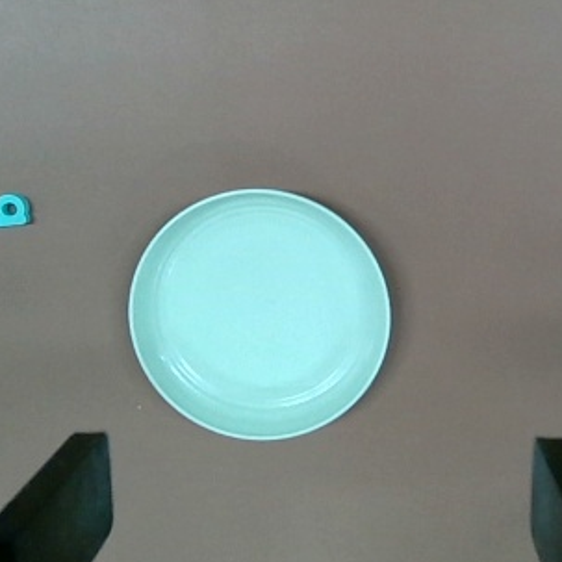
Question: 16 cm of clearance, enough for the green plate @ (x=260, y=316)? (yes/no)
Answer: No.

